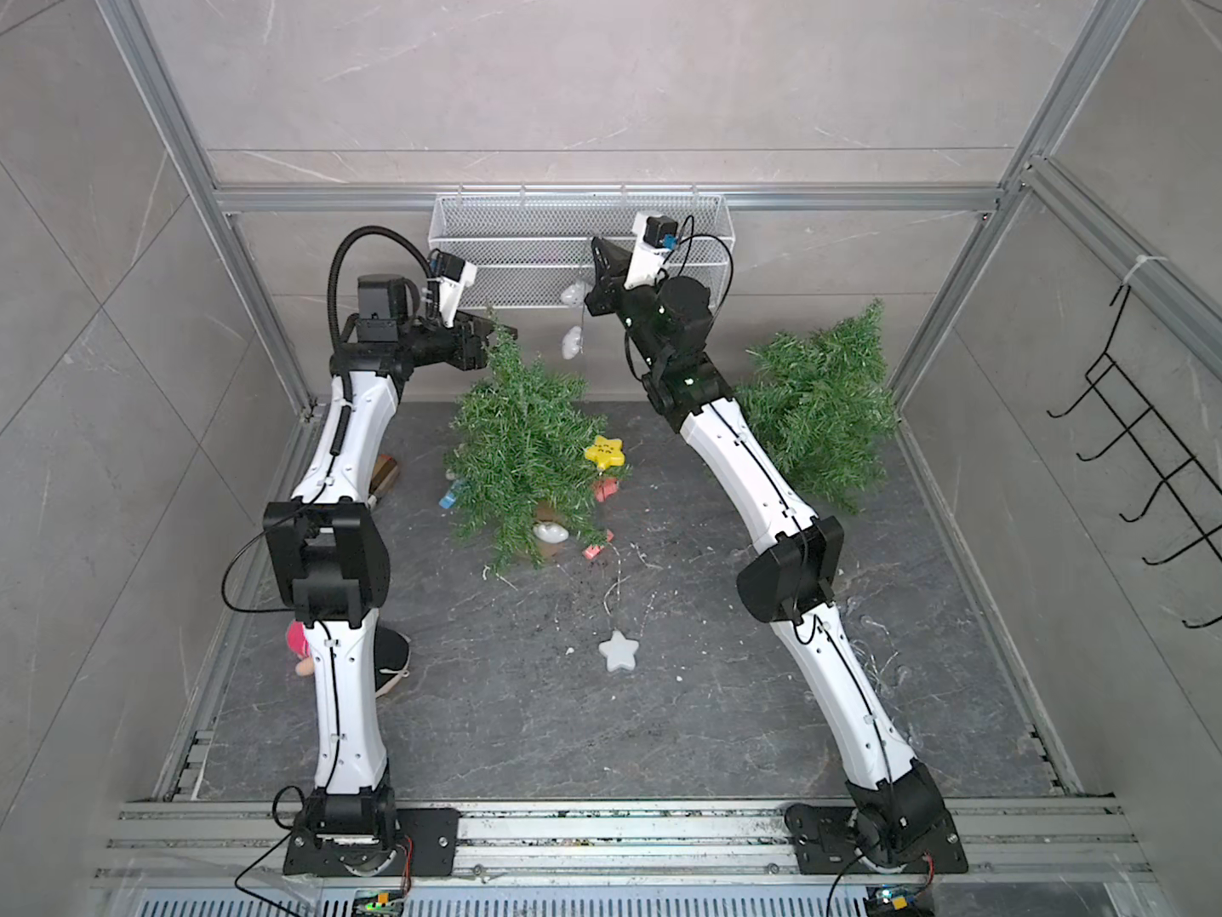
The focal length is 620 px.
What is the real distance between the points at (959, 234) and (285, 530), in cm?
108.5
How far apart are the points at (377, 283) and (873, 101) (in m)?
0.712
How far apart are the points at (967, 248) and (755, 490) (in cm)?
66.7
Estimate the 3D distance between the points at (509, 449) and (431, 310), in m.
0.208
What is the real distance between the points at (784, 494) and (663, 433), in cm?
50.3
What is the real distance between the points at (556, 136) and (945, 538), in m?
0.922
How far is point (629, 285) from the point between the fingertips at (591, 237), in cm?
10.7
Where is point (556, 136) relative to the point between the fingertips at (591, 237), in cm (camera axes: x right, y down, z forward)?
-4.7, -15.6, 4.0
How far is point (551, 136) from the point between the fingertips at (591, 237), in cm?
17.1
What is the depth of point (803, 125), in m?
0.874
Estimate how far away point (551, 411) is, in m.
0.794
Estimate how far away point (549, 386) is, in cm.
81.6
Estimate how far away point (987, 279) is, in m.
1.030
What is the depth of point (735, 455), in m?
0.704
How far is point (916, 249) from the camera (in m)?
1.025
